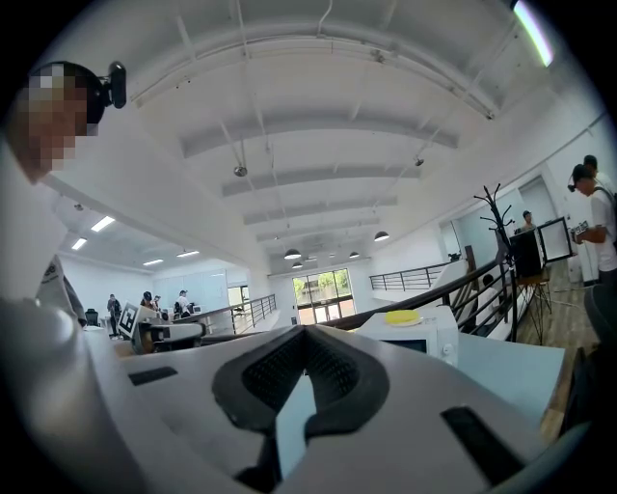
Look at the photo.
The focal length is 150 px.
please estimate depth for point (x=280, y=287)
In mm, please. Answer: The depth is 6841 millimeters.
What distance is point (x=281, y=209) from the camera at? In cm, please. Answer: About 452.2 centimeters.
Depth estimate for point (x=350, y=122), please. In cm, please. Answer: About 188.6 centimeters.
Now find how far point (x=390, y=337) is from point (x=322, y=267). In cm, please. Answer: I get 627.0 centimeters.
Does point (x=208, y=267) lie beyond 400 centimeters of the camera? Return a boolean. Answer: true
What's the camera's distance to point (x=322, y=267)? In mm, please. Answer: 6742 millimeters, roughly.
